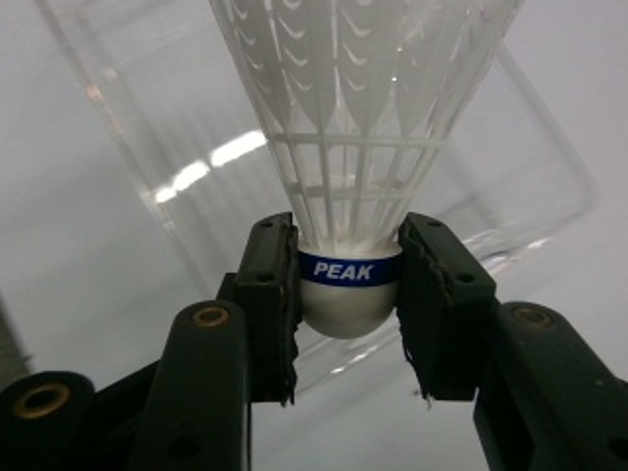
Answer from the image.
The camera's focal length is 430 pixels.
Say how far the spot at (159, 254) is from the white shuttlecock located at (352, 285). Measured in 3D, the distance from the spot at (159, 254) to the white shuttlecock located at (352, 285) is 7.0 in.
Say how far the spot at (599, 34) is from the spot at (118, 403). Measured in 3D, the distance from the spot at (599, 34) to the spot at (118, 403) is 13.0 in.
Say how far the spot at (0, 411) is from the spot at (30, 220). Measured in 3D, the distance from the spot at (0, 411) to the spot at (30, 220) is 8.7 in.
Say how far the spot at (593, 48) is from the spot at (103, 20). Measured in 3D, the distance from the spot at (593, 48) to the spot at (103, 20) is 11.9 in.
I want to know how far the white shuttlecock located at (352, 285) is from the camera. The estimated depth of the white shuttlecock located at (352, 285) from the camera is 3.5 in.
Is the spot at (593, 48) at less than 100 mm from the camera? Nope.
